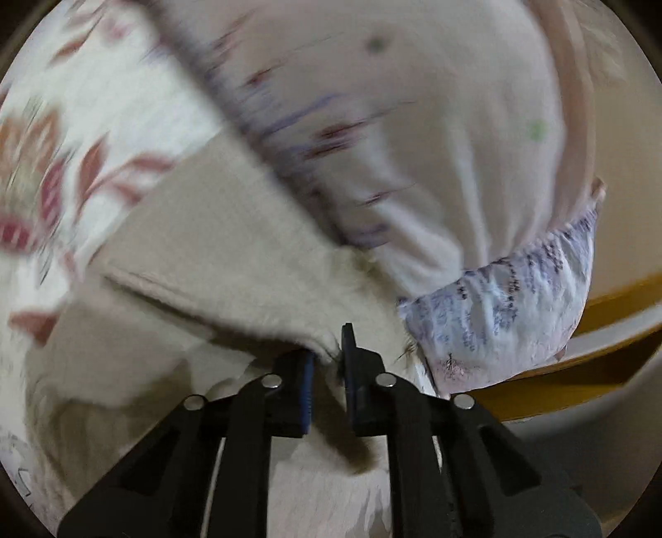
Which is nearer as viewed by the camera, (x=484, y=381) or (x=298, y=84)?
(x=298, y=84)

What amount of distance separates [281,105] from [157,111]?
8.0 cm

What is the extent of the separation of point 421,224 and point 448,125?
3.46 inches

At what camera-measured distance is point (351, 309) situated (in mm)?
222

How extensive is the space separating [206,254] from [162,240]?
25 mm

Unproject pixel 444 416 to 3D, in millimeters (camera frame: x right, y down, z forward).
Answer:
(36, 46, 65)

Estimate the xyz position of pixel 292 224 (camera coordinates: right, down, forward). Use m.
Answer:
(-0.026, -0.032, 0.175)

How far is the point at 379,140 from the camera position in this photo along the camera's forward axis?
0.477 ft

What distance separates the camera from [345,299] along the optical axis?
21.5cm

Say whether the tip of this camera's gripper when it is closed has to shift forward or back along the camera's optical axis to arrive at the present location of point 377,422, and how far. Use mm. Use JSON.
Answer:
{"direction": "back", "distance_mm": 64}

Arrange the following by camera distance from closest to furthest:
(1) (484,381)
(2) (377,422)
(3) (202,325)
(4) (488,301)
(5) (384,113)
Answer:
(2) (377,422), (3) (202,325), (5) (384,113), (4) (488,301), (1) (484,381)

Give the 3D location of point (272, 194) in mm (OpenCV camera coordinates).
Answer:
(-38, -51, 163)

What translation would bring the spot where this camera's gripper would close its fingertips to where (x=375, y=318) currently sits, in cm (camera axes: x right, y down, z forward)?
(4.8, 1.5, 12.8)

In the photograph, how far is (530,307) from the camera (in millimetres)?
302

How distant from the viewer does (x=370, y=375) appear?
8.7cm

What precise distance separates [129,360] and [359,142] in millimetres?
172

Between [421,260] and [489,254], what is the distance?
10.4cm

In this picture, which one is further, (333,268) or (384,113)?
(333,268)

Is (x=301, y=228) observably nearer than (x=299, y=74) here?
No

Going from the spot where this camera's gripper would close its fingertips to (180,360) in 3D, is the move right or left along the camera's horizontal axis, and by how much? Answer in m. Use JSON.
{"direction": "left", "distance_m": 0.066}

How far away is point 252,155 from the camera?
159 mm

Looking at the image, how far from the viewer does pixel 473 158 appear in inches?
5.70

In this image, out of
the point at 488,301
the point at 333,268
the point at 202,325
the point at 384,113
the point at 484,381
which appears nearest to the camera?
the point at 202,325

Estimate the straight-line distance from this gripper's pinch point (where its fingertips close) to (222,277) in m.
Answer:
0.063

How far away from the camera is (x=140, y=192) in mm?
93

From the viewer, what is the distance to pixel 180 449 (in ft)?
0.149

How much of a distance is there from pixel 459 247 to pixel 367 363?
0.187 metres
